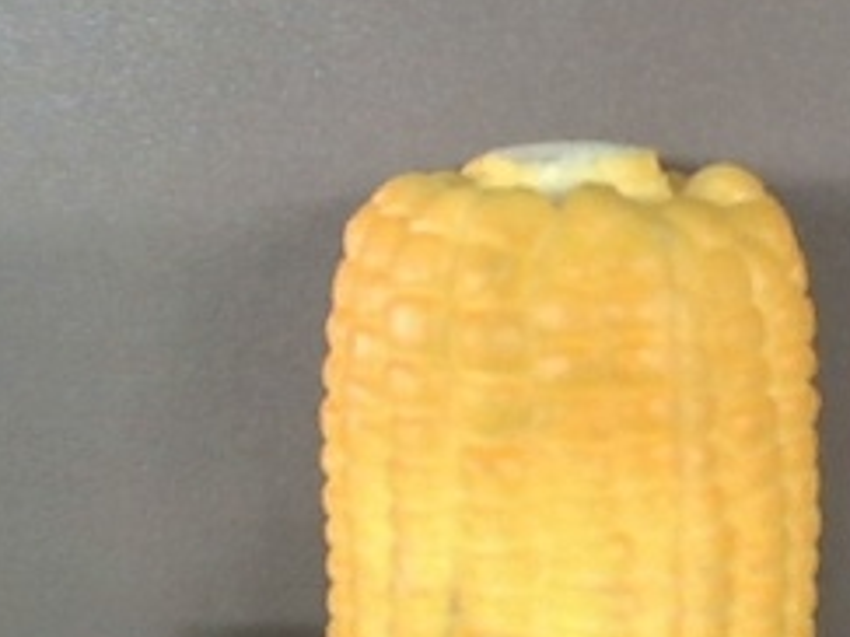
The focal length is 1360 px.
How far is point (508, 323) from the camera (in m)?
0.12
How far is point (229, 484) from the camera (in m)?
0.17
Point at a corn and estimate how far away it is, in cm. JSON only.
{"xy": [575, 400], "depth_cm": 12.3}
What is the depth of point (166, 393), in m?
0.17
